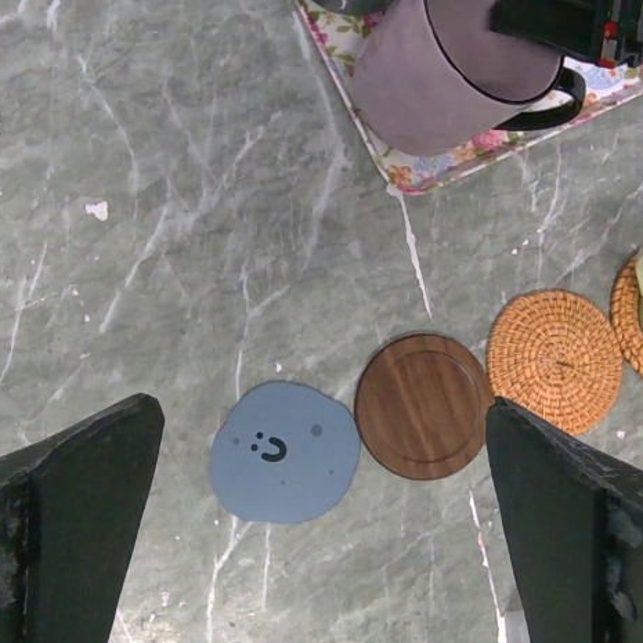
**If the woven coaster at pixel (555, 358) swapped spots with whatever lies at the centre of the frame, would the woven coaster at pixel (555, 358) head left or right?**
left

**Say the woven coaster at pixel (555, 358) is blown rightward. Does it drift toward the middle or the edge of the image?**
the edge

